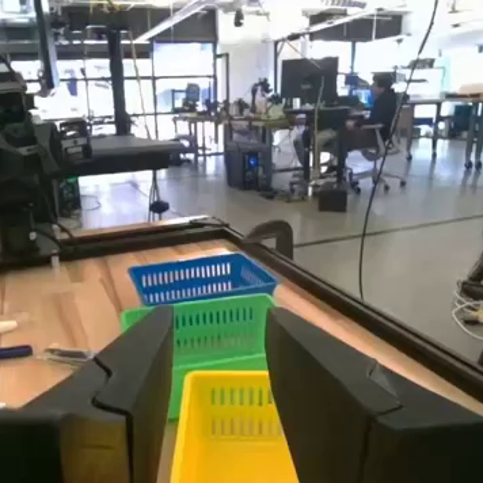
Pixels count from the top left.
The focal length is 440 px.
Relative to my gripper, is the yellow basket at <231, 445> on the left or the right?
Right.
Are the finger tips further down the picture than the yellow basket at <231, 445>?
No.
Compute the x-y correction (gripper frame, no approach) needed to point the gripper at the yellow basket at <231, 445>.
Right 2.2 cm, down 19.5 cm.
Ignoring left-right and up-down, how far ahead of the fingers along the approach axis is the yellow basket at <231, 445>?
15.5 cm.
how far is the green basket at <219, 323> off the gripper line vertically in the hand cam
Down 17.2 cm.
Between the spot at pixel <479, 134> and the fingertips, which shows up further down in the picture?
The fingertips.
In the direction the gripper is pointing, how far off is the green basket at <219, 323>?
29.1 cm.
